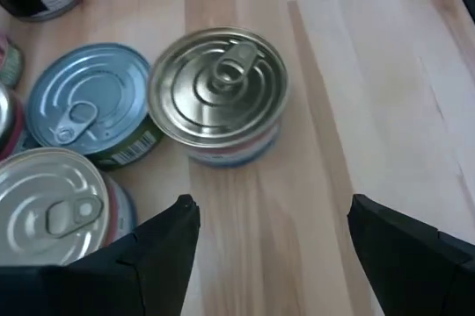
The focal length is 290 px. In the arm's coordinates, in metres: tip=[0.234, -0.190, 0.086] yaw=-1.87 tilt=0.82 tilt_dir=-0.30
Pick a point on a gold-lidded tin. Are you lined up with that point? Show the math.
Gold-lidded tin: pixel (218, 92)
Going straight down, the gripper lands at: (264, 246)
Gap right in the picture ≈ -0.027 m
Gap up in the picture ≈ 0.082 m
Picture right, in the arm's axes = (cos(yaw), sin(yaw)) = (cos(-1.87), sin(-1.87)) = (-0.295, -0.956)
Picture up, in the arm's axes = (-sin(yaw), cos(yaw)) = (0.956, -0.295)
Move = gap right * picture right + gap up * picture up = -0.027 * (-0.295, -0.956) + 0.082 * (0.956, -0.295) = (0.086, 0.002) m
New position = tip + move = (0.234, -0.190) + (0.086, 0.002) = (0.320, -0.188) m
Length of the move = sqrt(0.086^2 + 0.002^2) = 0.086 m
Lined up (within 0.02 m)? 0.086 >= 0.02, so no
